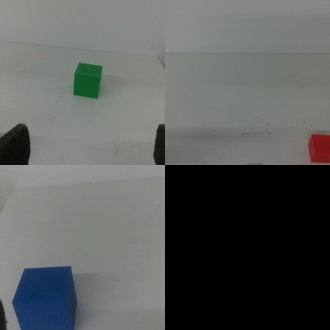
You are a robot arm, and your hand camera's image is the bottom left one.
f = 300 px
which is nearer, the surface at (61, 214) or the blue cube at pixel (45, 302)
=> blue cube at pixel (45, 302)
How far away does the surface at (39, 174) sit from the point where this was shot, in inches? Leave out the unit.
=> 23.5
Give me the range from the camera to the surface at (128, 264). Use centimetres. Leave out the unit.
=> 37.0
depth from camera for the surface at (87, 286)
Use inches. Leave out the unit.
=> 13.5
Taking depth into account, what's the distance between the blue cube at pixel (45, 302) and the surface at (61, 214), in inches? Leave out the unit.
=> 10.6
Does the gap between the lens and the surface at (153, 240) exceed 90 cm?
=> No.
